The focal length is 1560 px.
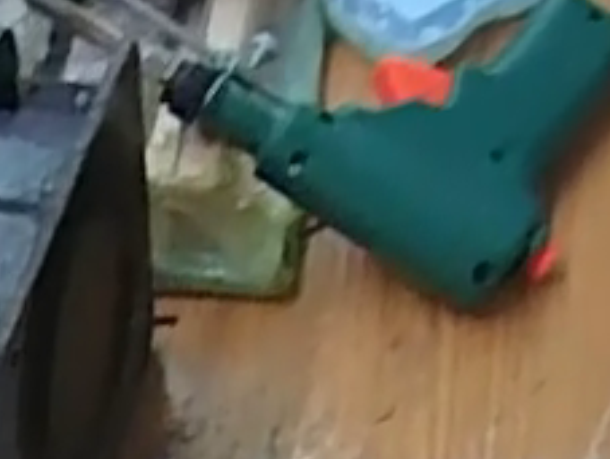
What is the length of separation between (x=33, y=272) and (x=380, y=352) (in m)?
0.168

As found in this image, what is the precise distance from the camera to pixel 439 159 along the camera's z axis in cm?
51.4

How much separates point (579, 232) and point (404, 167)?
6.8 cm

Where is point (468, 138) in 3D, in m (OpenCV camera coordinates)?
(0.053, -0.030, 0.522)

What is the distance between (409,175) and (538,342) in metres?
0.066

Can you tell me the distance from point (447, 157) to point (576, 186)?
0.056 metres

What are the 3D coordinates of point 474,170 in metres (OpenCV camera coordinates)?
(0.054, -0.019, 0.515)

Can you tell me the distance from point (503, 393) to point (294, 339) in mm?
69

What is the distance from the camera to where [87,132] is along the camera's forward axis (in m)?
0.380

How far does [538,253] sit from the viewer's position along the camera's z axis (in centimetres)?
51.1

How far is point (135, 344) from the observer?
475 millimetres

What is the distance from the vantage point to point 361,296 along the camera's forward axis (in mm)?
515

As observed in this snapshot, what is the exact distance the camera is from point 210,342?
503 millimetres

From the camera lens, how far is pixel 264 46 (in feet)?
1.717

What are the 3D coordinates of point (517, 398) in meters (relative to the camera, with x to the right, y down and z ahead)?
(0.064, 0.052, 0.481)

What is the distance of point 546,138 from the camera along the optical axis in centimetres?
53.3

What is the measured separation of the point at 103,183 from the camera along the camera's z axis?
40.4 cm

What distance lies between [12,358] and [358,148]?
19.2 cm
